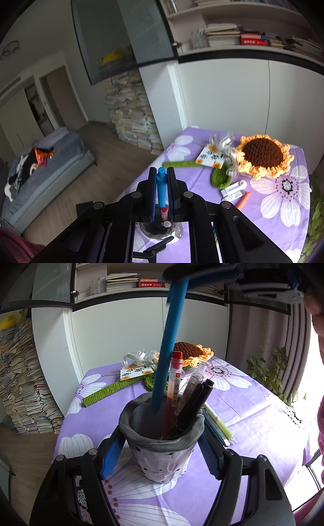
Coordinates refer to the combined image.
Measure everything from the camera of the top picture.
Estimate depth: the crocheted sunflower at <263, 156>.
9.6 in.
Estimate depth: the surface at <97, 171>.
51.6 in.
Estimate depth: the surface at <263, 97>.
17.1 in.
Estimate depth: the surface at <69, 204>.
36.2 in.
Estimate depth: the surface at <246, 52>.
15.0 in.
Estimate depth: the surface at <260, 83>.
16.2 in.
